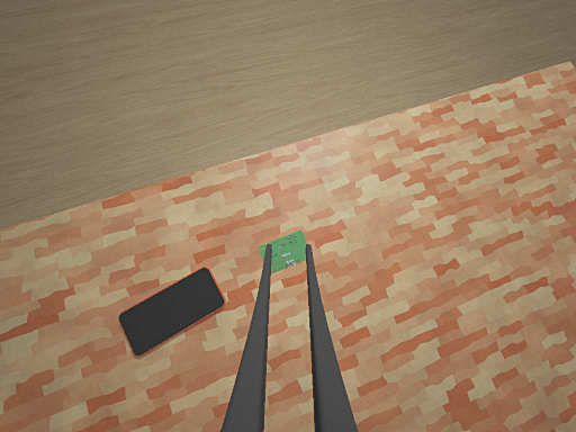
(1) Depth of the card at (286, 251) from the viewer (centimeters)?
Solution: 43.5 cm.
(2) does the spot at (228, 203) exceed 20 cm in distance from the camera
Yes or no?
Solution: Yes.
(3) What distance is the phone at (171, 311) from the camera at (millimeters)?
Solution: 391 mm.
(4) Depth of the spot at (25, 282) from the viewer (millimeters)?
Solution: 388 mm.
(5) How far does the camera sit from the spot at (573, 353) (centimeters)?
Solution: 44.3 cm.
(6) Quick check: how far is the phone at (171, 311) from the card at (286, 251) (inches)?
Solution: 8.3 in.
